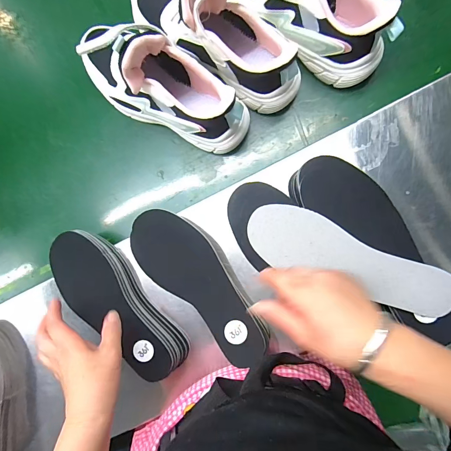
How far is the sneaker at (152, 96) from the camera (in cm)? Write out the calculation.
Edges: (88, 29), (237, 147)
Actual span parallel to the image plane ~ 22.7 cm
Apparent span = sqrt((237 - 88)**2 + (147 - 29)**2) = 190 px
Focal length ~ 320 px
Distance = focal length * actual span / apparent span = 320 * 22.7 / 190 = 38.2 cm
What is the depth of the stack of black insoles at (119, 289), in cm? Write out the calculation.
Edges: (60, 233), (169, 374)
Actual span parallel to the image plane ~ 23.5 cm
Apparent span = sqrt((169 - 60)**2 + (374 - 233)**2) = 178 px
Distance = focal length * actual span / apparent span = 320 * 23.5 / 178 = 42.2 cm
